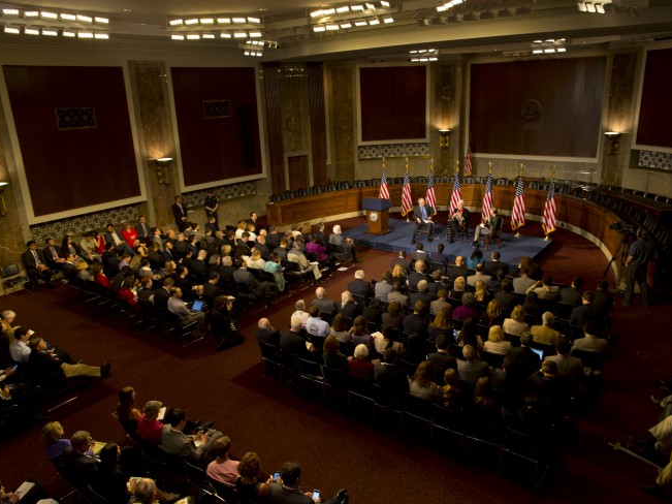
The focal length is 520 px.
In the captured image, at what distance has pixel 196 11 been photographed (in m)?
10.5

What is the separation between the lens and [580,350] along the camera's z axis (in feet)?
21.9

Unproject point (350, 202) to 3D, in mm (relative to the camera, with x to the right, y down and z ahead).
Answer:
(487, -1647, 17436)

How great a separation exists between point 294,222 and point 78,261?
6.78 meters

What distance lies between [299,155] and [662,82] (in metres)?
11.3

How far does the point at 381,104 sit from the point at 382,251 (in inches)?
314

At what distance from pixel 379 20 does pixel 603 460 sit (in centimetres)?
797

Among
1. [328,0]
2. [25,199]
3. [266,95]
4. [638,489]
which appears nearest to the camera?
[638,489]

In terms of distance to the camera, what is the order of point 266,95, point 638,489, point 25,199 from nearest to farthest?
point 638,489 → point 25,199 → point 266,95

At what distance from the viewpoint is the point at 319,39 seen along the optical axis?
1415 cm

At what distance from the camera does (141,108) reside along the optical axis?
14400 mm

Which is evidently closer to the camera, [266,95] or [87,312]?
[87,312]

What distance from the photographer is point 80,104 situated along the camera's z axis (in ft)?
43.0

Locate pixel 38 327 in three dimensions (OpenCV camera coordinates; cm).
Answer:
(-573, 146, 1002)

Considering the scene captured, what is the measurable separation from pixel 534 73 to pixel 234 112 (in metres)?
10.5

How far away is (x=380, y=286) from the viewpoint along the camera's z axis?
8.95 meters

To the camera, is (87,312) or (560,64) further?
(560,64)

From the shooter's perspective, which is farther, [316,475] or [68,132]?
[68,132]

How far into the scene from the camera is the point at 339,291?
1132 centimetres

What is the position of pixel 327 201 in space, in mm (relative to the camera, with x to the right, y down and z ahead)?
(-267, -1627, 16876)

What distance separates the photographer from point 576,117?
58.0 feet

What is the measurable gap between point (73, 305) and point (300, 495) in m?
8.54

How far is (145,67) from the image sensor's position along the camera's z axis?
1426 centimetres
